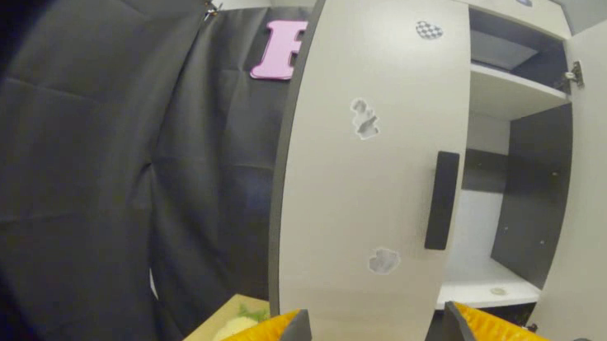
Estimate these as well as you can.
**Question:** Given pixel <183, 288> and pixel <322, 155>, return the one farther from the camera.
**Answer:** Pixel <183, 288>.

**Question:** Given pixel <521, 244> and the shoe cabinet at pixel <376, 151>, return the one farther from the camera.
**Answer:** Pixel <521, 244>.

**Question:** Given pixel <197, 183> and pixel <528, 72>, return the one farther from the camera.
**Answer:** Pixel <197, 183>.

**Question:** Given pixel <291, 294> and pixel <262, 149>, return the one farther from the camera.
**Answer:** Pixel <262, 149>.

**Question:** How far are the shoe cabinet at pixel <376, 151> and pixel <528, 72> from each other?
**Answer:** 53.8 cm.

